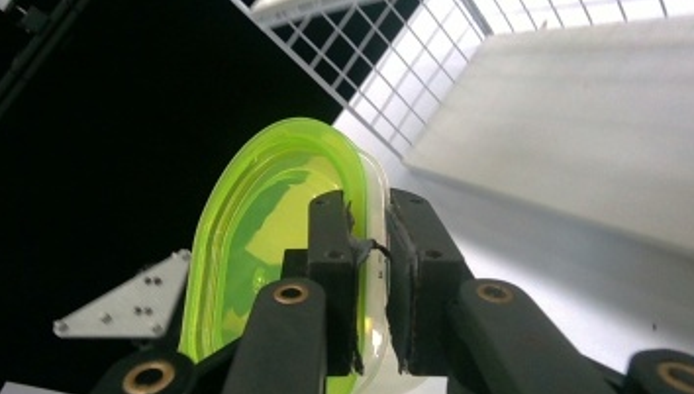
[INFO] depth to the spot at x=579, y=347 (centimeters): 23.6
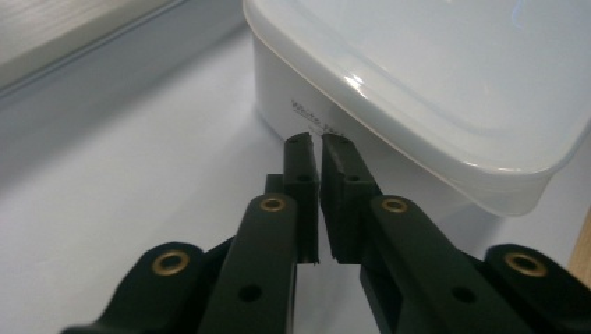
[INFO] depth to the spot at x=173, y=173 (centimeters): 13.2
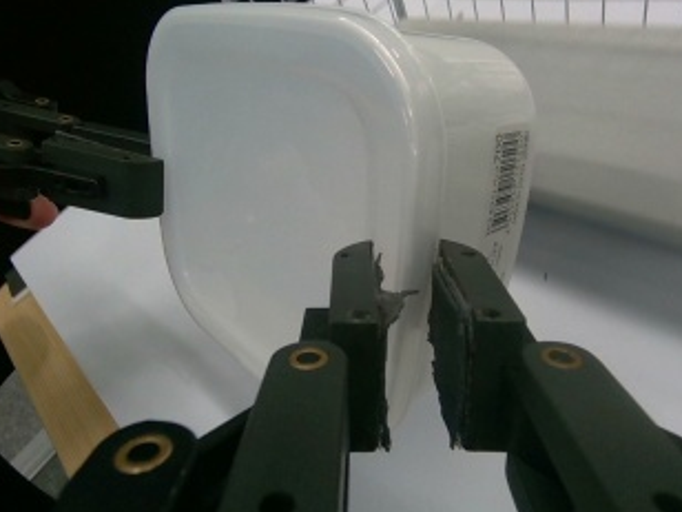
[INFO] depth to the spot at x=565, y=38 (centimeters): 31.9
